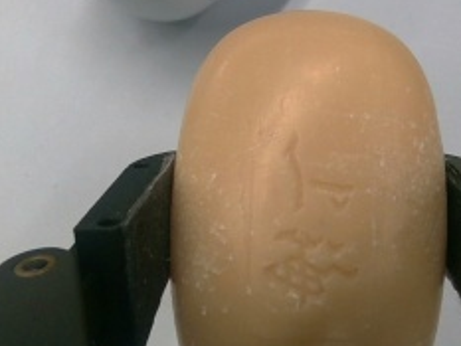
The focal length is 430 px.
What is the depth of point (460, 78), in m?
0.20
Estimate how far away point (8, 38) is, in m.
0.23
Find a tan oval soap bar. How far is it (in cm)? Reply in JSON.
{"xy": [309, 190], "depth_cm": 8.2}
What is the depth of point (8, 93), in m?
0.22
